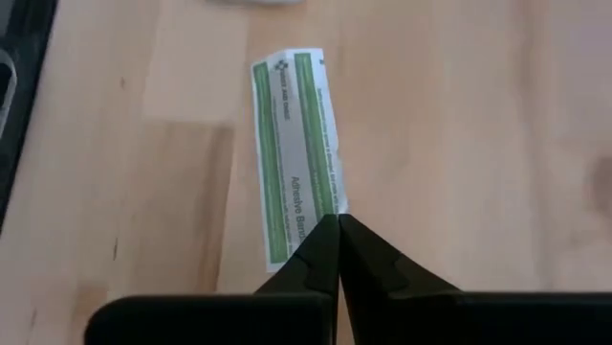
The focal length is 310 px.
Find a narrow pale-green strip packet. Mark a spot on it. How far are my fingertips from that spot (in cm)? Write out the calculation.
Where the fingertips would meet: at (341, 225), depth ≈ 10.9 cm
Narrow pale-green strip packet: at (297, 144), depth ≈ 12.7 cm
Forward = object depth - fingertip depth = 12.7 - 10.9 = 1.8 cm
Right of the fingertips ≈ -1.6 cm
Down from the fingertips ≈ -3.0 cm
Total distance = √(forward² + right² + down²) = √(1.8² + (-1.6)² + (-3.0)²) = 3.8 cm
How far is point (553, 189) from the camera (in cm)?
12.2
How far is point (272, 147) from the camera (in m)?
0.128
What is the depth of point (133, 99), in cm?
13.4
